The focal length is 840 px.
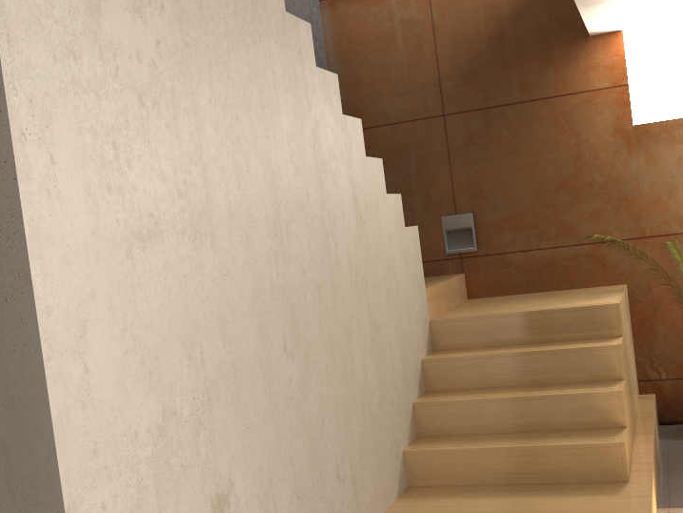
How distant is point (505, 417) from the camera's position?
416 centimetres

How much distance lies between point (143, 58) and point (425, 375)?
2.67m

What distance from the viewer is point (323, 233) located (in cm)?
347

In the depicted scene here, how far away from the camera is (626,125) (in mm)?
5275

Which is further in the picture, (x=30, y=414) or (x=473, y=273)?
(x=473, y=273)

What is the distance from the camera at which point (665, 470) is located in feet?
14.5

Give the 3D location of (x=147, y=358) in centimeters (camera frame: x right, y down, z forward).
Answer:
(-51, 27, 225)

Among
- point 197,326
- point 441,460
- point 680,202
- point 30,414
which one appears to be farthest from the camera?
point 680,202

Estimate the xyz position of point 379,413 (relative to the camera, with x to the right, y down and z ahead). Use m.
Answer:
(0.18, 0.72, 3.85)

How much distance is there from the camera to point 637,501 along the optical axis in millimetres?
3471

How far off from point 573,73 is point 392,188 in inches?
55.9

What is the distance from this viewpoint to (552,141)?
17.9ft

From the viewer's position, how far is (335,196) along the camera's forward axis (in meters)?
3.64

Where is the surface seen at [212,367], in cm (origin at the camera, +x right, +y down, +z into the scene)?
(-38, 33, 255)

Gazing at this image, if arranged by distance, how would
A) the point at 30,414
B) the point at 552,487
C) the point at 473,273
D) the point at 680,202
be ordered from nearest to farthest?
the point at 30,414 < the point at 552,487 < the point at 680,202 < the point at 473,273

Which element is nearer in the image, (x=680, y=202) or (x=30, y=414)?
(x=30, y=414)

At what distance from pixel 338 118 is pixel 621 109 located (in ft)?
7.72

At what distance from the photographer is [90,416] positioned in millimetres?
2018

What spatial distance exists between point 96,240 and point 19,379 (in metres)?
0.38

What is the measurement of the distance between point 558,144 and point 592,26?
777 millimetres

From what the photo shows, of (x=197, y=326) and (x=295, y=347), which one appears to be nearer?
(x=197, y=326)

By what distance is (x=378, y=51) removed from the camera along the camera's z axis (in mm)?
5827

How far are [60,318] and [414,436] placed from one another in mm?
2671
